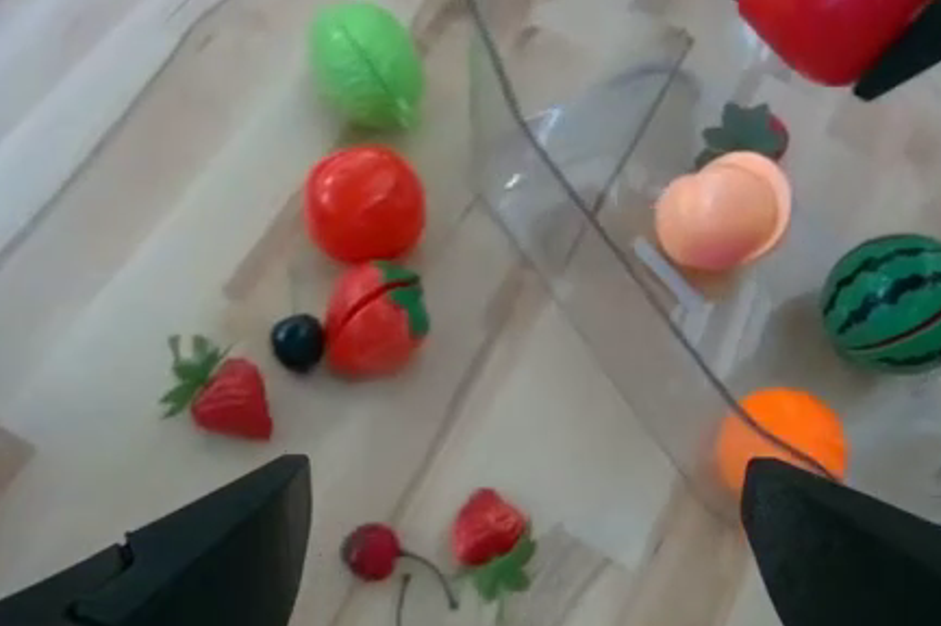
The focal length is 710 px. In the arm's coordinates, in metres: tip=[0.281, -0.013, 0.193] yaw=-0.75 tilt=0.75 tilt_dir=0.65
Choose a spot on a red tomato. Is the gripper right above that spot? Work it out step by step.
Red tomato: pixel (364, 201)
Going straight down, the gripper lands at: (420, 590)
Offset right in the image: about -0.031 m
Offset up in the image: about 0.153 m
Image right, in the arm's axes = (cos(yaw), sin(yaw)) = (cos(-0.75), sin(-0.75)) = (0.732, -0.682)
Image up, in the arm's axes = (-sin(yaw), cos(yaw)) = (0.682, 0.732)
Move = offset right * image right + offset up * image up = -0.031 * (0.732, -0.682) + 0.153 * (0.682, 0.732) = (0.082, 0.133) m
Target = tip + move = (0.281, -0.013) + (0.082, 0.133) = (0.363, 0.120) m
Distance to move = sqrt(0.082^2 + 0.133^2) = 0.156 m
Lined up (within 0.02 m)? 0.156 >= 0.02, so no
